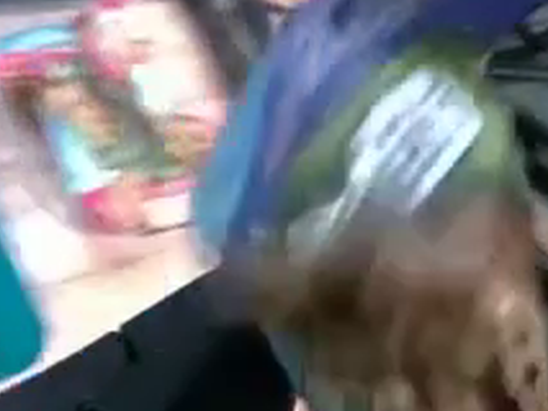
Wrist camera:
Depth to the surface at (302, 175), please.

About 7.9 centimeters.

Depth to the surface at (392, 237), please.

About 7.6 centimeters.

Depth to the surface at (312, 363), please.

About 8.1 centimeters.

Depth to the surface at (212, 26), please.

About 66.4 centimeters.

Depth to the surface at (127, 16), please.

About 61.4 centimeters.

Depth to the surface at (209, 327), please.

About 8.1 centimeters.

